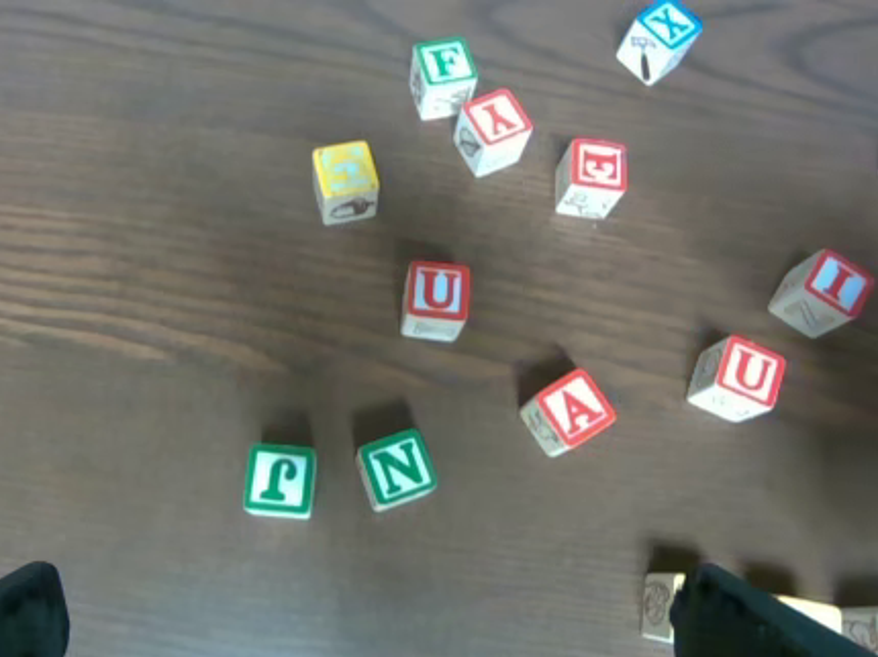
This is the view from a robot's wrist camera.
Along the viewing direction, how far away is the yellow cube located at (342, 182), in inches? 13.7 inches, roughly.
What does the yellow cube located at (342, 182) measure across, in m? 0.032 metres wide.
